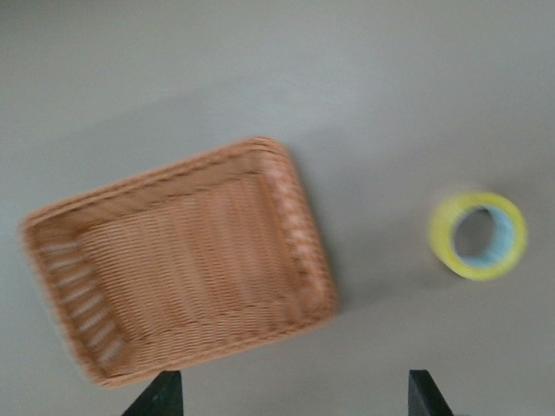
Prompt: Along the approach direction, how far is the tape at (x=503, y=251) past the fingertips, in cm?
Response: Around 33.8 cm

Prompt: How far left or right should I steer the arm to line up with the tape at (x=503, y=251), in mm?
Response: Right by 249 mm

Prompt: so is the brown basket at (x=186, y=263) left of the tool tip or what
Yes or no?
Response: Yes

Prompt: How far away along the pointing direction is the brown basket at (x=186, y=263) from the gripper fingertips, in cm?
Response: Around 34.9 cm

